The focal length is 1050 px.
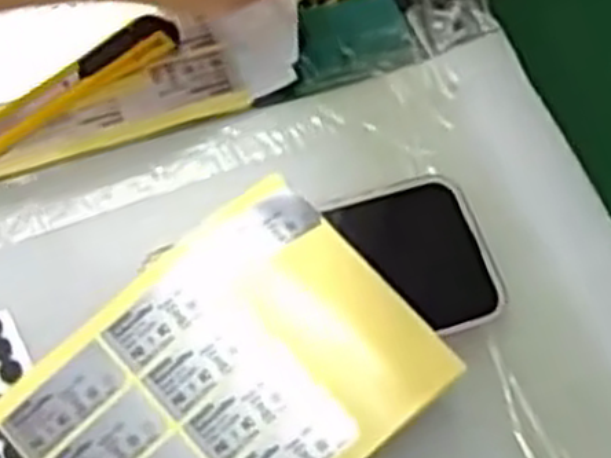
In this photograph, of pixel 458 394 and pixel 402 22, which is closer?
pixel 458 394

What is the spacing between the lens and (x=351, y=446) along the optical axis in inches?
16.40

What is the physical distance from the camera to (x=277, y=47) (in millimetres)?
525

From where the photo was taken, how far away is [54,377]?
42.9cm

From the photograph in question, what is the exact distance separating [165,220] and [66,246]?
46mm

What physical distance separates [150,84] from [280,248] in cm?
11.6

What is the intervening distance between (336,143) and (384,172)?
28 millimetres

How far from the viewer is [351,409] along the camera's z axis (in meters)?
0.42

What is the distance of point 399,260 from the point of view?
472 mm

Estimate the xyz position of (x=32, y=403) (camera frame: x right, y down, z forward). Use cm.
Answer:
(-11.3, 7.2, 42.5)

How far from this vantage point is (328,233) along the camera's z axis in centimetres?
45.7

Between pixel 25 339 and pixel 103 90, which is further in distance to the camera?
pixel 103 90

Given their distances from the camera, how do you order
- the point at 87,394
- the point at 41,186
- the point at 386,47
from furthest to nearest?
1. the point at 386,47
2. the point at 41,186
3. the point at 87,394

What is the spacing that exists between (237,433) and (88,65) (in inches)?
7.67

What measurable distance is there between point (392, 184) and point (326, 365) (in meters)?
0.10

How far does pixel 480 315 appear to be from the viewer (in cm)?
46.4

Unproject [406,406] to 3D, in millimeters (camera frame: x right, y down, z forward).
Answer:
(41, 71, 425)

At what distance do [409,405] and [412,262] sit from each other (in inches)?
2.90

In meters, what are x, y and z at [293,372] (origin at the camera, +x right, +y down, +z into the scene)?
(-0.005, 0.058, 0.428)

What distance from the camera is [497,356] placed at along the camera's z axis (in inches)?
18.33

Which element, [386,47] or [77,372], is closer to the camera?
[77,372]

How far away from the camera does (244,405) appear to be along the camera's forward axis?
1.388ft

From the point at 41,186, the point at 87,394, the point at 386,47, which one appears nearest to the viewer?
the point at 87,394
